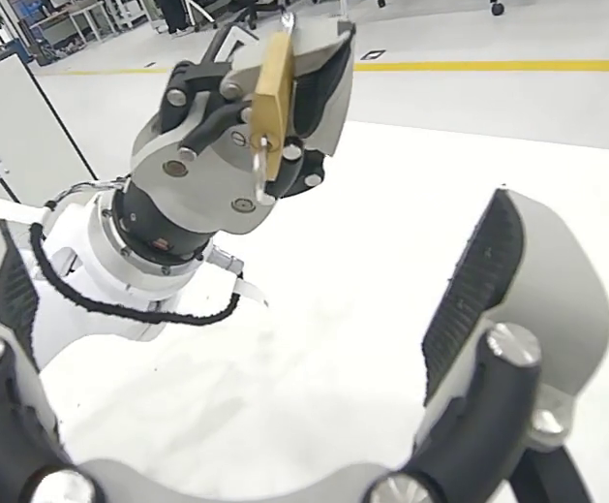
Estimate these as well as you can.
Can you tell how much farther the camera is from the spot at (602, 63) than from the spot at (507, 361), in cm? No need to be exact. Just the number. Answer: 183
I'd like to know which is nearer the camera: the spot at (278, 470) or the spot at (514, 388). Answer: spot at (514, 388)
Of the spot at (26, 193) and the spot at (486, 323), is the latter farther from the camera? (yes/no) Answer: no
What is the Euclidean distance between the spot at (586, 118) and the spot at (602, 63), in cm? No need to be exact. Just the number. Answer: 40
Can you tell how far the spot at (586, 118) is from the camera, in cm? No need to be exact. Just the number. Answer: 169
Can you estimate how far the spot at (278, 470) is from the spot at (514, 388), in cm? No need to be exact. Just the number. Answer: 31
Judging from the image, how far is the spot at (486, 323) from the spot at (26, 193), in cm? No need to be exact. Just the number. Answer: 258
